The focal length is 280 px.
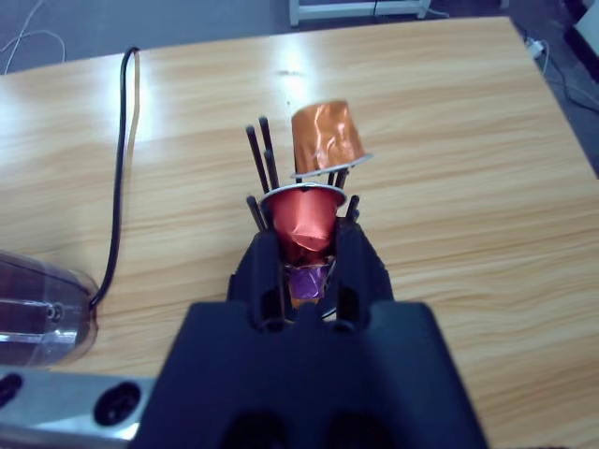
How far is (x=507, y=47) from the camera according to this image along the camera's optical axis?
0.416 m

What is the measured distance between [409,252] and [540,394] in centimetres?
19.0

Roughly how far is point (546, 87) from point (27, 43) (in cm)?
225.4

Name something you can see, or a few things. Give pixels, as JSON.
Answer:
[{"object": "capsule rack", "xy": [257, 167]}, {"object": "red-orange capsule", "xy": [304, 220]}, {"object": "black cable", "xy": [121, 167]}]

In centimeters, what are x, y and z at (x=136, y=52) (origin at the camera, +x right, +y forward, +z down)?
(-24.5, 39.2, -26.5)

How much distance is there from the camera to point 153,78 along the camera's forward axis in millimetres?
379

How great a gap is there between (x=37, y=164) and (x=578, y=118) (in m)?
1.983

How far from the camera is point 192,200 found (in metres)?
0.326

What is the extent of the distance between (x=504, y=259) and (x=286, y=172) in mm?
272

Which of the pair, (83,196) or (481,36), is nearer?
(83,196)

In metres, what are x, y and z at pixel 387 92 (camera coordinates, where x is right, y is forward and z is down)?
(0.110, 0.382, -0.201)

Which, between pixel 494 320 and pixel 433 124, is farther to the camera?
pixel 433 124

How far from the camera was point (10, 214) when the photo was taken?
31.5cm

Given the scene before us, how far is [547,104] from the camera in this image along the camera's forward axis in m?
0.384

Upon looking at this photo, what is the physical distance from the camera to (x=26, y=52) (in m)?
1.370

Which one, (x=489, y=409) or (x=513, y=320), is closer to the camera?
(x=489, y=409)

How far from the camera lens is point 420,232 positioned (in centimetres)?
32.2

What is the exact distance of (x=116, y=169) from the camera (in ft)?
1.079
